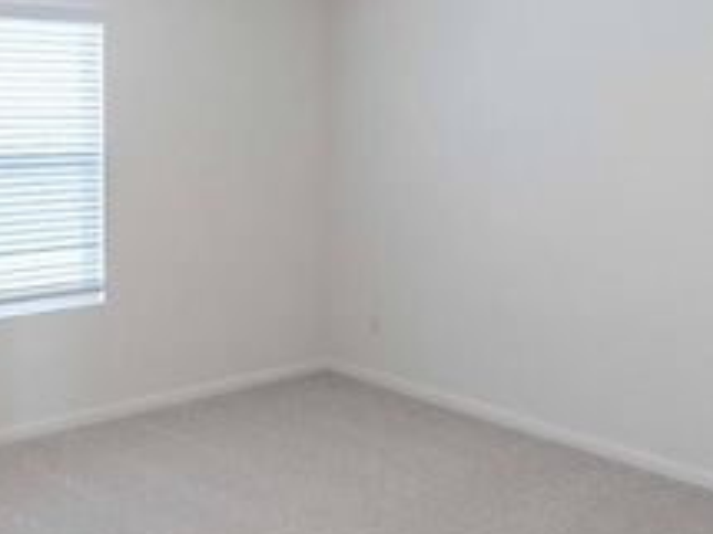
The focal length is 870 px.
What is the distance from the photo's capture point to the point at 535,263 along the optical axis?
473cm

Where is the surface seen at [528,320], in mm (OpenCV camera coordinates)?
(781, 224, 4790)

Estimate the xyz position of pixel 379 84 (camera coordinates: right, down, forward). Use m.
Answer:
(0.11, -1.08, 5.20)

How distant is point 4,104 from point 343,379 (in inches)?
105

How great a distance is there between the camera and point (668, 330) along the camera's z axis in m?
4.38

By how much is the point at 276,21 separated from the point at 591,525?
9.81 ft

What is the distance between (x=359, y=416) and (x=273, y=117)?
1.73 meters

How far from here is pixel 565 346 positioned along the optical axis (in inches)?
184

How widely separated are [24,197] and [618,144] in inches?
109

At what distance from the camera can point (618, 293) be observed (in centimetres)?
449

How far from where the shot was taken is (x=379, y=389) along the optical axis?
17.6 ft

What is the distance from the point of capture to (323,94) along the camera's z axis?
5.46 m

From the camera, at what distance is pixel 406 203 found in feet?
17.0

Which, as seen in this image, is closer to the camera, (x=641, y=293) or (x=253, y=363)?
(x=641, y=293)

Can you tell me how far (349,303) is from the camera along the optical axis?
18.2ft

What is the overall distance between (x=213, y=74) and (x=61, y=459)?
7.25ft

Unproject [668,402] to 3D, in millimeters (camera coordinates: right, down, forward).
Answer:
(1259, 539, 4411)

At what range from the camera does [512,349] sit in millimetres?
4864

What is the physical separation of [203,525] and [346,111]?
2782mm

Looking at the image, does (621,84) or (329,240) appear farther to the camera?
(329,240)
